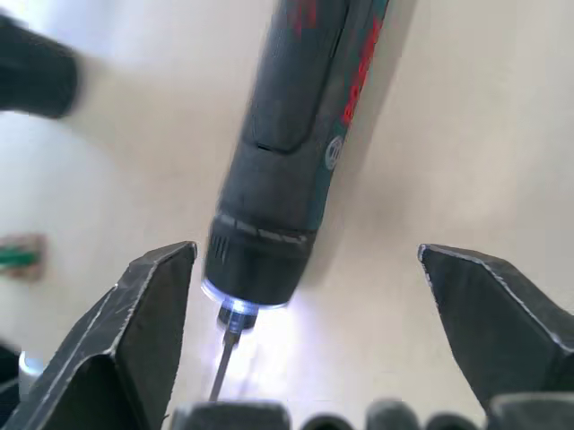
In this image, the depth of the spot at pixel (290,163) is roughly 120 millimeters.
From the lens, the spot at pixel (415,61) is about 123 millimeters away.
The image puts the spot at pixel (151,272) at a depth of 74 millimeters.
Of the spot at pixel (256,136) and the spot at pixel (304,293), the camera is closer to the spot at pixel (256,136).
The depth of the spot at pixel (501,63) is 110 millimeters.
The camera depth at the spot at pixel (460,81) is 116 millimeters.
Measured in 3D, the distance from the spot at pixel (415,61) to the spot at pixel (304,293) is 97 millimeters.
